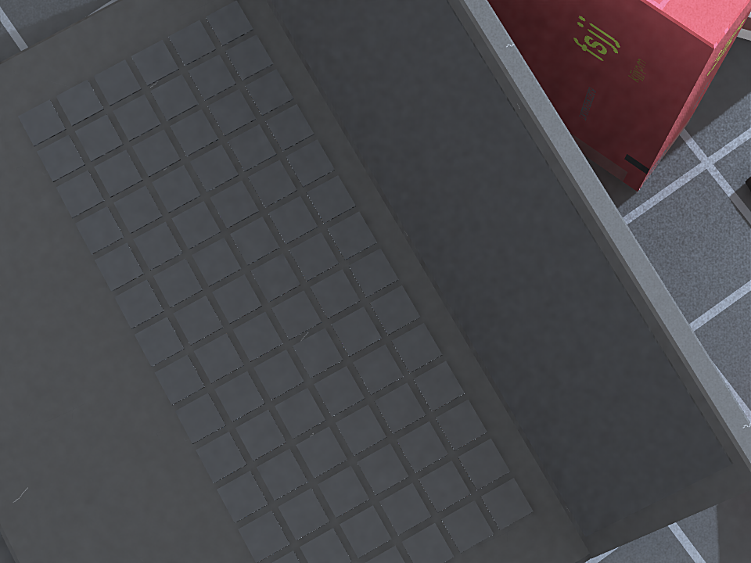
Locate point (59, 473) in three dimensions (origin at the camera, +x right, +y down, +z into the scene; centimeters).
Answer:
(-13.4, 8.1, 61.8)

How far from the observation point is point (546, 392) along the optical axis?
556mm

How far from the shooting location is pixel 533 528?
0.608 m

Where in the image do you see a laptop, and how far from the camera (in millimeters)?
(328, 301), 630 millimeters

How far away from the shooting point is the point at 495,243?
1.736ft

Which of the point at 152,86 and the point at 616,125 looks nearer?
the point at 616,125

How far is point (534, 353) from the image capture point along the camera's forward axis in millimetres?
547

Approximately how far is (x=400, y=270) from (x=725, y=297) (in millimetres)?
143

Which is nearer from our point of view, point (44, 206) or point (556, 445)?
point (556, 445)

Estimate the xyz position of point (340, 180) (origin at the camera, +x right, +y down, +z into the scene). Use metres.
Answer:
(-0.015, -0.045, 0.642)

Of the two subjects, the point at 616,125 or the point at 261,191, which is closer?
the point at 616,125

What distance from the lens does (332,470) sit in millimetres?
615

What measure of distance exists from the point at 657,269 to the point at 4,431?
29.1 centimetres

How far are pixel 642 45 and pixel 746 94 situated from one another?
16.0cm

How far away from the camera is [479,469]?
0.613m

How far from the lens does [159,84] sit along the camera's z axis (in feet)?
2.148

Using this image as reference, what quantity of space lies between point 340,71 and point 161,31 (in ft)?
0.335

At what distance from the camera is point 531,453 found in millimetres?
614
